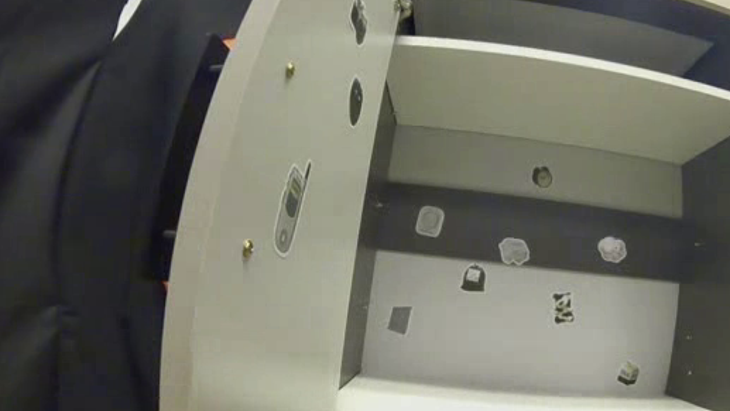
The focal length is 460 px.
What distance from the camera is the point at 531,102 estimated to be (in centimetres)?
55.9

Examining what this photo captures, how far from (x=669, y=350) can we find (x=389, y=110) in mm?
602

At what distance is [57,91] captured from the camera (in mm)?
895

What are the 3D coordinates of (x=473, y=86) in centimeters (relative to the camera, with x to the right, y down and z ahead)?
(13.5, -17.6, 55.2)

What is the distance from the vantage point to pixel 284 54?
8.42 inches

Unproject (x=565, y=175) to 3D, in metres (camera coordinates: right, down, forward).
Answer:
(0.306, -0.058, 0.647)

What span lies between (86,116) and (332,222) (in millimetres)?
930

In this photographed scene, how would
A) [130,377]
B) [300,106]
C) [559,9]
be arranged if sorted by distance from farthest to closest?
[130,377] > [559,9] > [300,106]

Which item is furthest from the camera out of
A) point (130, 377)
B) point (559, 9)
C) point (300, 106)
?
point (130, 377)

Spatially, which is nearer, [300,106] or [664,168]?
[300,106]

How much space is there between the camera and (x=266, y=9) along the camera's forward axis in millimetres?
195

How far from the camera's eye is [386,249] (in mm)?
681

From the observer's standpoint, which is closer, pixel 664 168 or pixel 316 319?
pixel 316 319

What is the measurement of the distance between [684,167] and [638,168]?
8.9 cm

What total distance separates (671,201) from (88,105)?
1.25 meters

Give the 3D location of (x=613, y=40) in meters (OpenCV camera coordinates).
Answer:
(0.375, -0.309, 0.591)

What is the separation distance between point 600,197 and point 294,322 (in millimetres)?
552

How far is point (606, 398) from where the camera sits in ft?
1.75

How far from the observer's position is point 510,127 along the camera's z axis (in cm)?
64.5

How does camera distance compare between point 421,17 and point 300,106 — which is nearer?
point 300,106

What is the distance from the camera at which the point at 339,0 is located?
0.931 ft

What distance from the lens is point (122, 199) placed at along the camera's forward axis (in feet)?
2.80

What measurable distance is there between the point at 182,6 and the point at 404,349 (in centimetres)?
103.3
